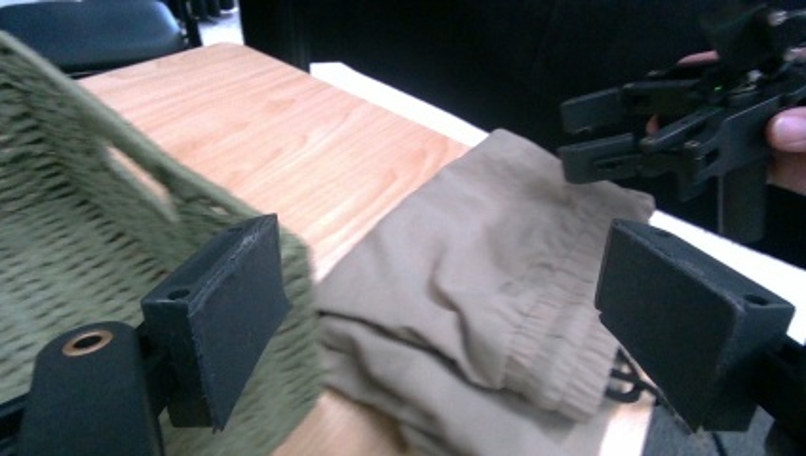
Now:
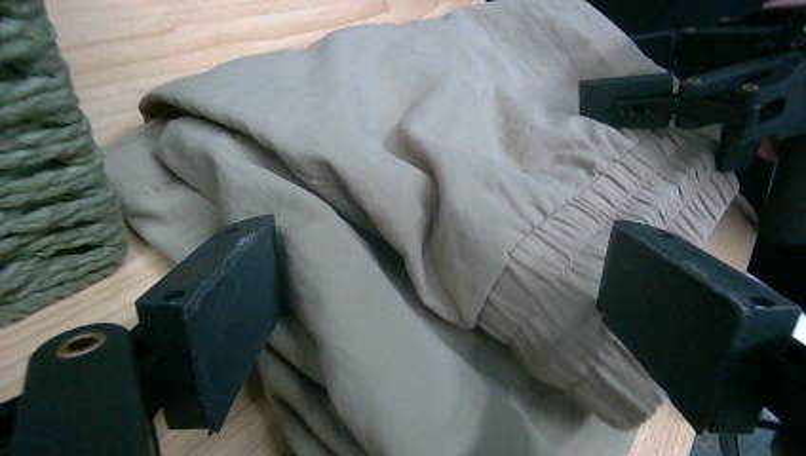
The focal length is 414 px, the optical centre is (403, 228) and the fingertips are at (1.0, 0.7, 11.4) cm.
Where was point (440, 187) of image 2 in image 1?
[464, 319]
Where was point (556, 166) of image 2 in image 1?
[529, 270]
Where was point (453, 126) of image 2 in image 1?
[462, 271]
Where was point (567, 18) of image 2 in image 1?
[514, 155]
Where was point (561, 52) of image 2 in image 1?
[517, 179]
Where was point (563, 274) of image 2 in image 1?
[538, 352]
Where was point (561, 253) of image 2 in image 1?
[535, 340]
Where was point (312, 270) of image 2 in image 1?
[421, 385]
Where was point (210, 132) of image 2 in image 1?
[344, 322]
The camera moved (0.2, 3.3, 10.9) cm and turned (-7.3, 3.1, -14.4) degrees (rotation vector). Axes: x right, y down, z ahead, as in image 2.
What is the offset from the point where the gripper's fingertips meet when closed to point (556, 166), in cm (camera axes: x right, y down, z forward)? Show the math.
Match in image 1: (529, 270)
Lens distortion: small
With the camera's turn undone = (529, 270) rotated by (7.3, -3.1, 14.4) degrees = (497, 244)
Parallax in y = 244 - 166 = 78 px
Pixels from centre = 244 - 228 = 16 px
Depth = (focal length × move down - pixels from centre × move ahead) / parallax = (414 × 3.3 - 16 × 10.9) / 78 = (1366.2 - 174.4) / 78 = 1191.8 / 78 = 15.3 cm
Right of the camera = (x - centre x) × depth / focal length = (556 - 403) × 15.3 / 414 = 5.7 cm
Down from the camera = (y - centre y) × depth / focal length = (166 - 228) × 15.3 / 414 = -2.3 cm
Offset = (right, down, depth) - fingertips = (5.7, -2.3, 15.3) - (1.0, 0.7, 11.4) = (4.7, -3.0, 3.9) cm
Between the fingers? no
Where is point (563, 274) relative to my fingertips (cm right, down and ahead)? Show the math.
Match in image 1: (538, 352)
Lens distortion: small
With the camera's turn undone = (538, 352) rotated by (7.3, -3.1, 14.4) degrees = (483, 321)
Parallax in x = 483 - 563 = -80 px
Pixels from centre = 483 - 403 = 80 px
Depth = (focal length × move right - pixels from centre × move ahead) / parallax = (414 × 0.2 - 80 × 10.9) / (-80) = (82.8 - 872) / (-80) = -789.2 / (-80) = 9.9 cm
Right of the camera = (x - centre x) × depth / focal length = (563 - 403) × 9.9 / 414 = 3.8 cm
Down from the camera = (y - centre y) × depth / focal length = (274 - 228) × 9.9 / 414 = 1.1 cm
Offset = (right, down, depth) - fingertips = (3.8, 1.1, 9.9) - (1.0, 0.7, 11.4) = (2.8, 0.4, -1.5) cm
Between the fingers? maybe
